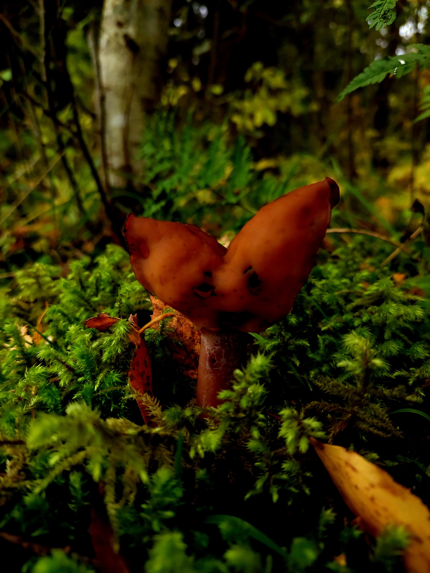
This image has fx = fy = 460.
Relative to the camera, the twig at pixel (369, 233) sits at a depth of 25.5 cm.
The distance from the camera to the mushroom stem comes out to 14.9 cm.
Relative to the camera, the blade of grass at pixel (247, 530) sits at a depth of 11.3 cm.
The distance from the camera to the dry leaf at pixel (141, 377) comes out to 15.0 cm.
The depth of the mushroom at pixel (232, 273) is 12.8 cm.
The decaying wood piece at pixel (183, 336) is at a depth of 17.6 cm.
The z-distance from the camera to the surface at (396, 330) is 17.7 cm.
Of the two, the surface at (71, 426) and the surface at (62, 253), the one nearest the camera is the surface at (71, 426).
